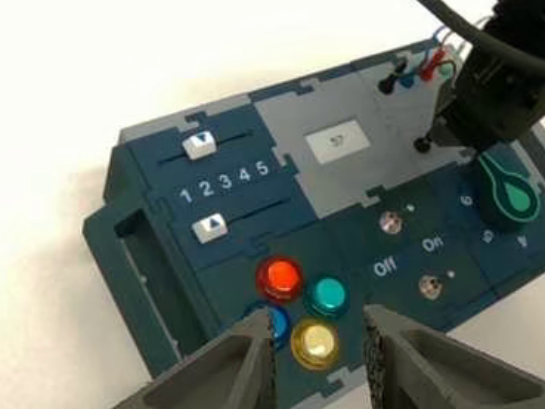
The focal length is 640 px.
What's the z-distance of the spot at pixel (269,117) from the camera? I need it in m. 0.471
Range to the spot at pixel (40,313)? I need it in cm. 44.3
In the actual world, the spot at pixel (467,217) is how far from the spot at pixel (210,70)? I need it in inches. 10.2
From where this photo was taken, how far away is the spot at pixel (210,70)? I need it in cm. 58.0
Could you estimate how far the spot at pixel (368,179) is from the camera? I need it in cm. 47.6
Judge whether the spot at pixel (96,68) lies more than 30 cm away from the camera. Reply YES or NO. YES
